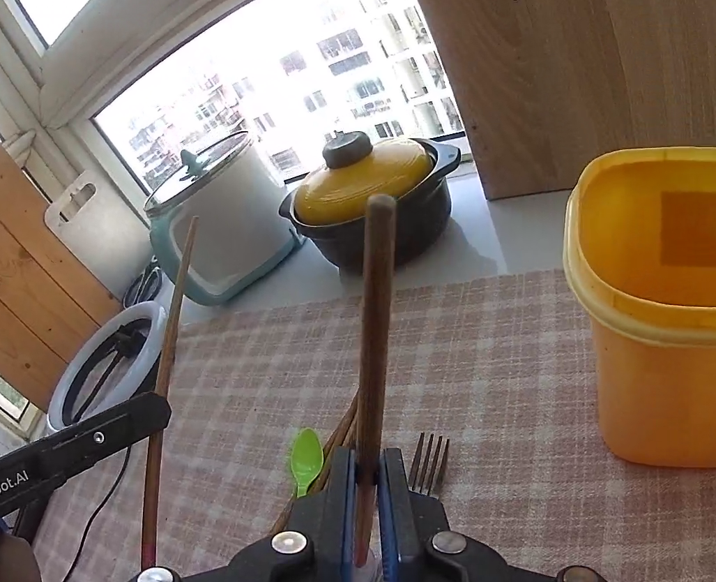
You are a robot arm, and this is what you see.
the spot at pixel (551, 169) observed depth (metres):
0.40
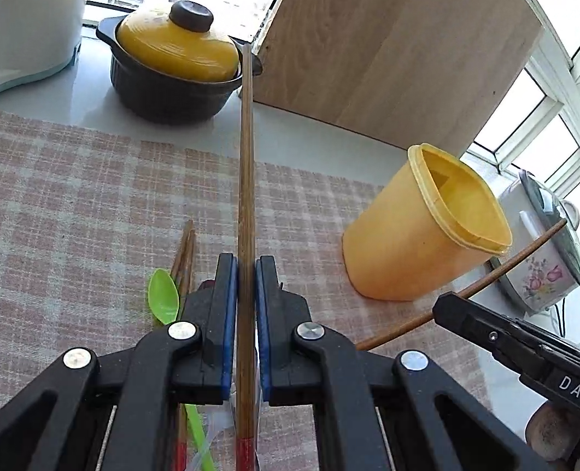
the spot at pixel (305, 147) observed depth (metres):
0.46
